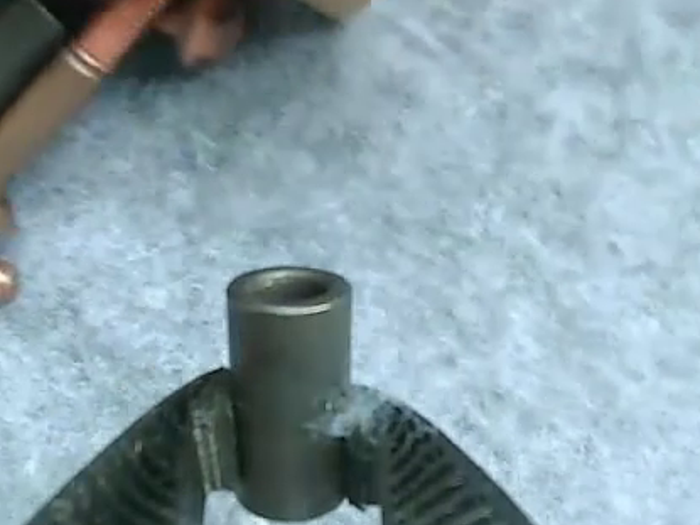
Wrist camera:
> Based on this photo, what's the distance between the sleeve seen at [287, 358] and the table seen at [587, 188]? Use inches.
Roughly 3.7 in.
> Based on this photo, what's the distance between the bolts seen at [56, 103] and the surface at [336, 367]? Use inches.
Roughly 3.1 in.
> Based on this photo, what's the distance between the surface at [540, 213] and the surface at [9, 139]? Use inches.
Roughly 4.4 in.
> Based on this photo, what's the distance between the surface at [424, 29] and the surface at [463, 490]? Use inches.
Roughly 4.0 in.
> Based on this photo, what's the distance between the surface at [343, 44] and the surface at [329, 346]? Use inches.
Roughly 3.1 in.
